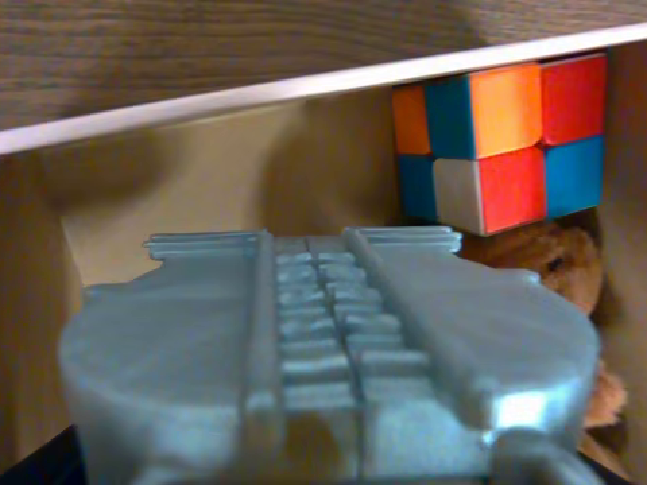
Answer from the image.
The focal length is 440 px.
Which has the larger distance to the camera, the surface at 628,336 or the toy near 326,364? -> surface at 628,336
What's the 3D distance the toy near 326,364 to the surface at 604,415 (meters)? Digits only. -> 0.111
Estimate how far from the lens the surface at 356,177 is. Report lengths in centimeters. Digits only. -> 17.2
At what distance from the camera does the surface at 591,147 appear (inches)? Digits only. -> 5.2
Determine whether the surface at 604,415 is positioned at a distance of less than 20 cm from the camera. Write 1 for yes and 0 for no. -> 1
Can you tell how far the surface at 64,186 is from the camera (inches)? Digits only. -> 5.8
